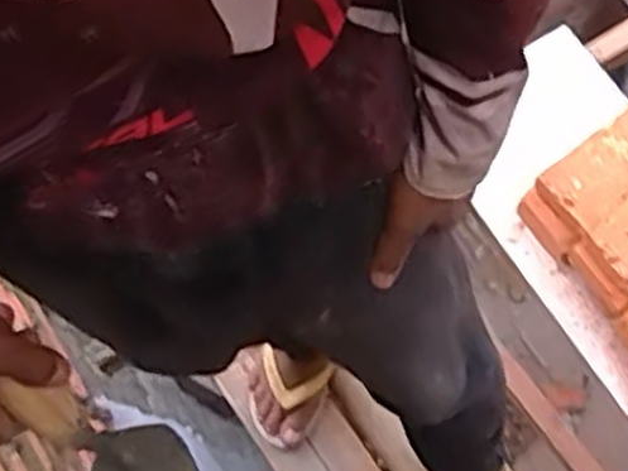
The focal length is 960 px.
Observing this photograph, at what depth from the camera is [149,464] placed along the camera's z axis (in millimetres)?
713

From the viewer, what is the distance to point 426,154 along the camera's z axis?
1.876 feet

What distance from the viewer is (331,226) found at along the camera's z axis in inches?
23.48

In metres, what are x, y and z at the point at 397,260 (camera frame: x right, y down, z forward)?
(0.057, 0.017, 0.637)

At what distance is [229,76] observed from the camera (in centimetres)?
40.1

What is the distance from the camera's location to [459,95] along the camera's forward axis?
527mm

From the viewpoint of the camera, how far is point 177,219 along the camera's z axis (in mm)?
537

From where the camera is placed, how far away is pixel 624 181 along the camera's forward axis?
128.1 cm

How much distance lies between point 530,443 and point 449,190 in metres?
0.93

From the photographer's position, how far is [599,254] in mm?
1248

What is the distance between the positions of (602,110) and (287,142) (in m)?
0.99

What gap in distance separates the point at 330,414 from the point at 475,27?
3.088 ft

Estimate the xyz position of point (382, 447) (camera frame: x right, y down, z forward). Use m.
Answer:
(0.097, 0.290, 1.324)

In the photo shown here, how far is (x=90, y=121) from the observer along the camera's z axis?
1.324 ft

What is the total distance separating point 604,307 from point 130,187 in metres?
0.95

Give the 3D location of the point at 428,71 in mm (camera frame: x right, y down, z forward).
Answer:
(65, -92, 532)
